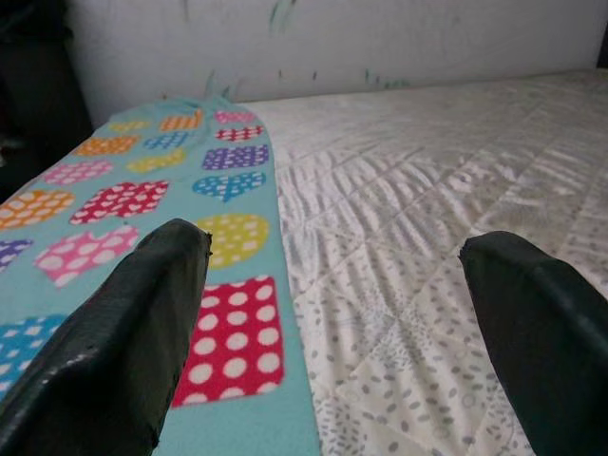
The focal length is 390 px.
1. Which lies at the greater depth: the spot at (x=324, y=225) or the red dotted square seen at (x=233, y=336)?
the spot at (x=324, y=225)
2. What distance separates the spot at (x=283, y=188) from the camera? A rough figure will do.
63 cm
3. How far off is the spot at (x=382, y=164) from whoever took this picture? A rough figure will do.
69 cm
4. Checking: how far is the spot at (x=209, y=440) from my camera right now? A rough figure will do.
26 cm
5. Say the depth of the spot at (x=195, y=298). A rough figure will do.
9 cm
6. What is the distance between the camera and the spot at (x=370, y=367)? A rough figure will do.
31 cm
7. What distance is there between the red dotted square seen at (x=233, y=336) and the spot at (x=352, y=234)? A rough figure will do.
21 cm
